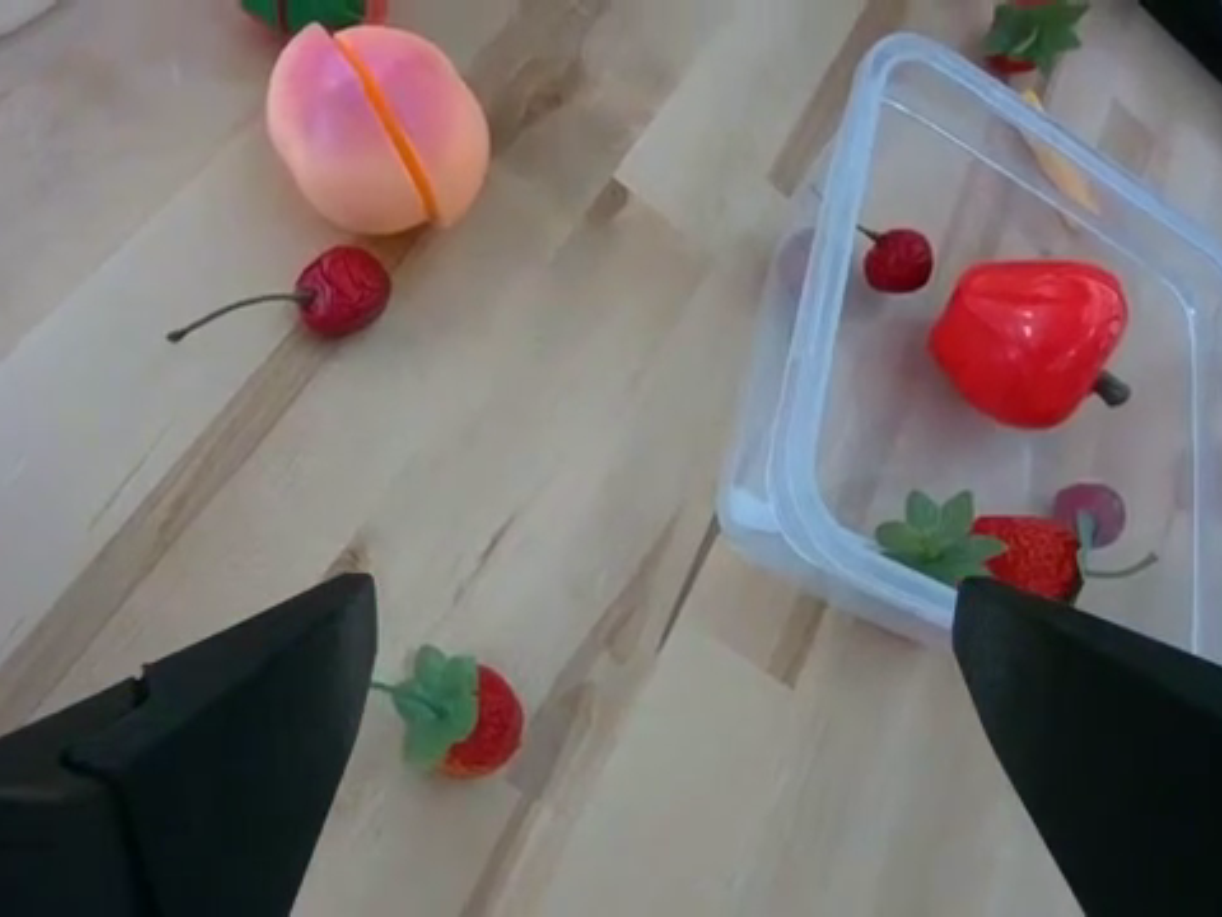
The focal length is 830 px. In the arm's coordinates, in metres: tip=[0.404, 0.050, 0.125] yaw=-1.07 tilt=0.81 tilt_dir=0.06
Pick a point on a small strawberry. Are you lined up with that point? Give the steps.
Small strawberry: at (462, 719)
Where the gripper would land if lowered straight down: (473, 687)
Offset right in the image ≈ -0.002 m
Offset up in the image ≈ -0.007 m
Image right, in the arm's axes = (cos(yaw), sin(yaw)) = (cos(-1.07), sin(-1.07)) = (0.480, -0.877)
Image up, in the arm's axes = (-sin(yaw), cos(yaw)) = (0.877, 0.480)
Move = offset right · image right + offset up · image up = -0.002 · (0.480, -0.877) + (-0.007) · (0.877, 0.480) = (-0.007, -0.002) m
New position = tip + move = (0.404, 0.050) + (-0.007, -0.002) = (0.397, 0.048) m
Distance to move = √((-0.007)² + (-0.002)²) = 0.007 m
Lined up (within 0.02 m)? 0.007 < 0.02, so yes
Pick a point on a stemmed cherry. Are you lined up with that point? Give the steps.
Stemmed cherry: at (339, 289)
Where the gripper would land if lowered straight down: (473, 687)
Offset right in the image ≈ -0.041 m
Offset up in the image ≈ 0.096 m
Image right, in the arm's axes = (cos(yaw), sin(yaw)) = (cos(-1.07), sin(-1.07)) = (0.480, -0.877)
Image up, in the arm's axes = (-sin(yaw), cos(yaw)) = (0.877, 0.480)
Move = offset right · image right + offset up · image up = -0.041 · (0.480, -0.877) + 0.096 · (0.877, 0.480) = (0.065, 0.082) m
New position = tip + move = (0.404, 0.050) + (0.065, 0.082) = (0.469, 0.132) m
Distance to move = √(0.065² + 0.082²) = 0.105 m
Lined up (within 0.02 m)? 0.105 ≥ 0.02, so no
